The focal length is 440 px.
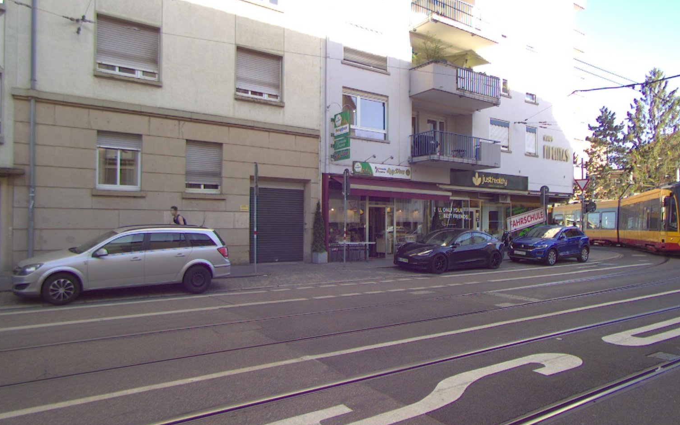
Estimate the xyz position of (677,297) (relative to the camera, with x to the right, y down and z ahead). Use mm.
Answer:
(6793, 1638, 8930)

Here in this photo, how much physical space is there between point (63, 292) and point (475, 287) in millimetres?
8712

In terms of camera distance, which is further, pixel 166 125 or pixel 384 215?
pixel 384 215

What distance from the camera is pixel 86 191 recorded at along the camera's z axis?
489 inches

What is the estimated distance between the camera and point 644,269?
1375cm

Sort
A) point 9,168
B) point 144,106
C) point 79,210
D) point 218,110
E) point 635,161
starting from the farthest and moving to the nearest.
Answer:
point 635,161, point 218,110, point 144,106, point 79,210, point 9,168

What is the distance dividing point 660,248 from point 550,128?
8.15m

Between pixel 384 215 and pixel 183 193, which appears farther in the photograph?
pixel 384 215

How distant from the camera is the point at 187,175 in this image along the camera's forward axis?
14.1 m

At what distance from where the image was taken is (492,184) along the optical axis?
22.7 m

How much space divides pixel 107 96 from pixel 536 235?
16208 millimetres

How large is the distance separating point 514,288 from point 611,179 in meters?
59.6

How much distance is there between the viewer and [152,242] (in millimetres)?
9859

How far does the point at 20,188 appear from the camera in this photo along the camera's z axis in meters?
11.6

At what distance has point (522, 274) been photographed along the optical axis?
13.2m

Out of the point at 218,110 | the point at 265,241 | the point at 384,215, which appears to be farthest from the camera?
the point at 384,215

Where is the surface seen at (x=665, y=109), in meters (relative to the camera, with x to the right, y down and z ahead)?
(38.51, -11.73, 52.54)

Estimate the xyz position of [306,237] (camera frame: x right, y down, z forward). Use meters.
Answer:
(-1.23, 0.89, 16.41)

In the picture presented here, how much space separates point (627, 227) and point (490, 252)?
16634 mm

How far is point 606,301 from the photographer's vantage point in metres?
8.16

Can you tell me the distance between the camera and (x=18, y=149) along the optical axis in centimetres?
1154

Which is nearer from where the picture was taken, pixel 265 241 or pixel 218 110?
pixel 218 110

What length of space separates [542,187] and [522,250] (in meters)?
5.12
